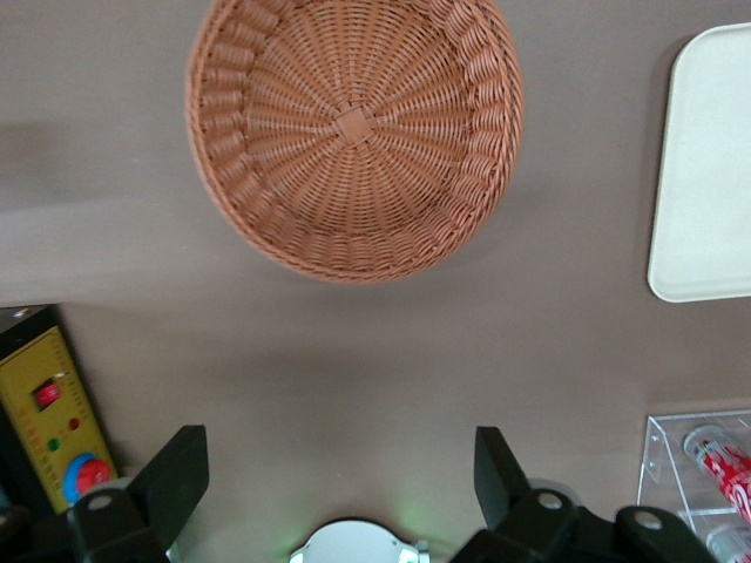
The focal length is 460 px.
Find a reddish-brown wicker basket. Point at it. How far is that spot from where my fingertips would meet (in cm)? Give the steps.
Where the fingertips would meet: at (344, 433), depth: about 16.3 cm
Reddish-brown wicker basket: at (356, 123), depth: about 43.8 cm
Ahead = object depth - fingertip depth = 43.8 - 16.3 = 27.5 cm
Right of the fingertips: about -1.0 cm
Down from the fingertips: about -21.0 cm
Distance = sqrt(ahead^2 + right^2 + down^2) = sqrt(27.5^2 + (-1.0)^2 + (-21.0)^2) = 34.6 cm
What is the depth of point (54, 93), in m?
0.445
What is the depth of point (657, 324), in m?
0.518
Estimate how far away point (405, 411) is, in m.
0.573
